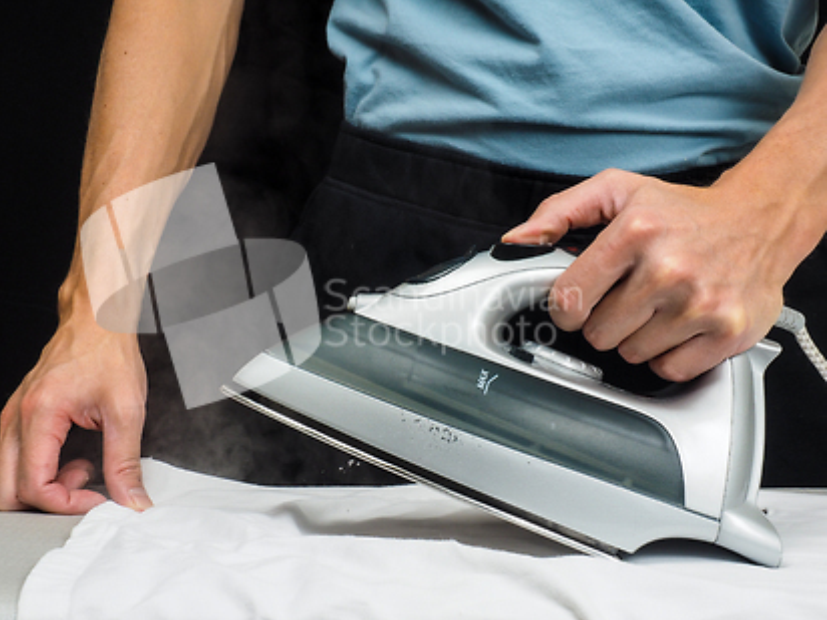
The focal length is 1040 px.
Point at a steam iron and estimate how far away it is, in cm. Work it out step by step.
Location: (526, 414)
Edge pixels: (261, 354), (759, 482)
Size in the image = sqrt((759 - 261)^2 + (482 - 354)^2) = 514 px
True size: about 27.0 cm
Distance = focal length * true size / size in the image = 1040 * 27.0 / 514 = 54.6 cm
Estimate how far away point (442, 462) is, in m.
0.539
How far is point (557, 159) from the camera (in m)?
0.642
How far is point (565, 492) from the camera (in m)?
0.517
